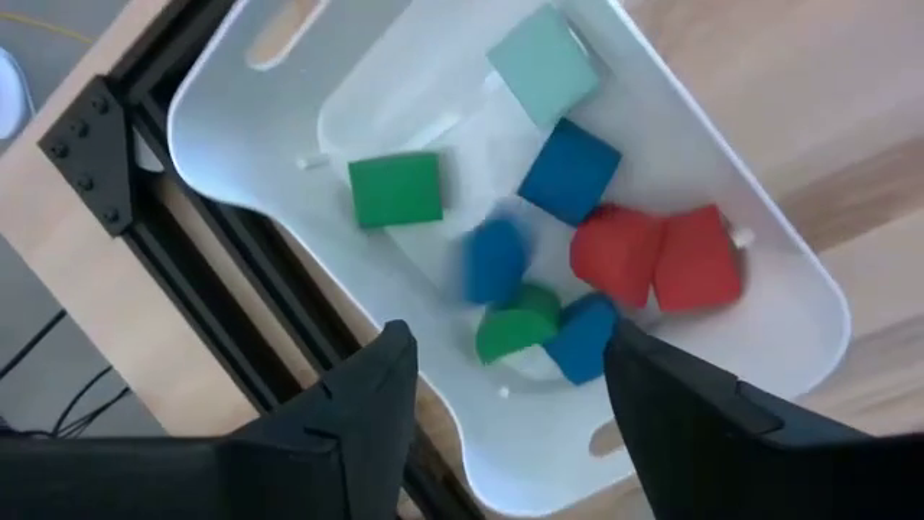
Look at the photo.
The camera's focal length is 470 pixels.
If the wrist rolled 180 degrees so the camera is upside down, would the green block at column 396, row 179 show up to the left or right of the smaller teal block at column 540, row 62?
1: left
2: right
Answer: 2
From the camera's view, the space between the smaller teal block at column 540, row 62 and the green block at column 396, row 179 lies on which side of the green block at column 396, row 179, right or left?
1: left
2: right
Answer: 2
